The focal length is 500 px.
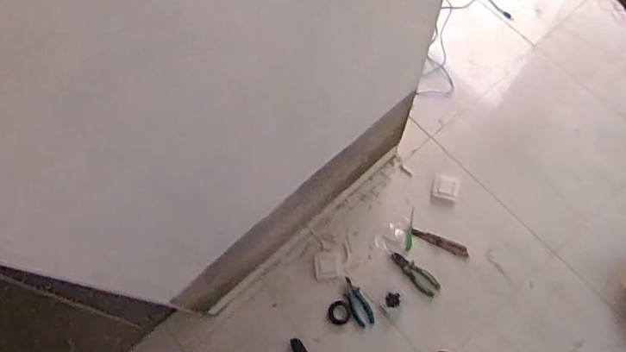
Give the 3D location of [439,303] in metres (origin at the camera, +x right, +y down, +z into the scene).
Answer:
(0.423, 0.426, 1.685)

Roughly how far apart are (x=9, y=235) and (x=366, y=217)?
138.8cm

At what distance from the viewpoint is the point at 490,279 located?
171.1 centimetres

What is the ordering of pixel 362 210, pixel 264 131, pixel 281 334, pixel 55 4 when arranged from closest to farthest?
pixel 55 4 < pixel 264 131 < pixel 281 334 < pixel 362 210

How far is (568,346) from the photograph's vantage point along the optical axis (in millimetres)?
1613

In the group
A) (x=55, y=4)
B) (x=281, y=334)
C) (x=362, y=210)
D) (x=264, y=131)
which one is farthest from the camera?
(x=362, y=210)

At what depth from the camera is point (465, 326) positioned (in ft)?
5.566

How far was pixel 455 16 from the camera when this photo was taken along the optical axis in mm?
2026

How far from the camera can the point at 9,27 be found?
373 mm

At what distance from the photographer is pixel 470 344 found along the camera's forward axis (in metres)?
1.689

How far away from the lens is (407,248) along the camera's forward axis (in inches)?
69.64

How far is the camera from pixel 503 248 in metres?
1.728

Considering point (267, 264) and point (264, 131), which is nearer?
point (264, 131)

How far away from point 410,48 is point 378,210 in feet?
2.790

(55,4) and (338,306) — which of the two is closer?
(55,4)

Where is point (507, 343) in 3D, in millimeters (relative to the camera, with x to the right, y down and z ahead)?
(642, 554, 1661)

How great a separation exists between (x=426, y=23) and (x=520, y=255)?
0.996 metres

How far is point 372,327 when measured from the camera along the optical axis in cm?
161.2

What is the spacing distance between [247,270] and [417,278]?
1.855 ft

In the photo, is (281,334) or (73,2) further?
(281,334)

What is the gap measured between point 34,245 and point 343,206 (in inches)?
49.32

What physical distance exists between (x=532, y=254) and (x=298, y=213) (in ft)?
2.671

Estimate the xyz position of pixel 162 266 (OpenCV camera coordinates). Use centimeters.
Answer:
(-31.2, 18.7, 104.4)
